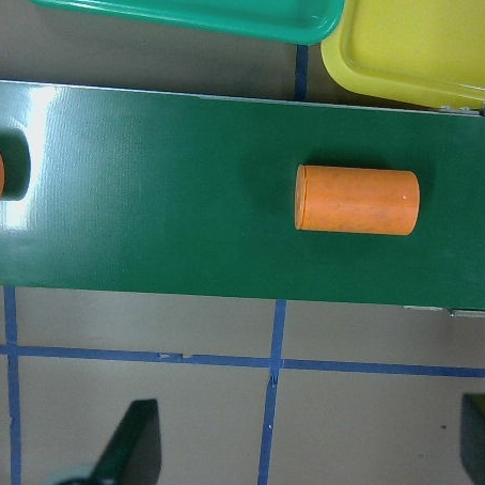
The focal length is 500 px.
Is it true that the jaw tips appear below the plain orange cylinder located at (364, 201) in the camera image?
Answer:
Yes
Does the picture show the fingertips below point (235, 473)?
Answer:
No
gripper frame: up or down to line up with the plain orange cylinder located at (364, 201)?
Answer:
Up
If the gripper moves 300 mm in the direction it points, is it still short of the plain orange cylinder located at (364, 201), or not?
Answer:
No
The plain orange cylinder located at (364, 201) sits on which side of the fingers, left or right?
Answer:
Right
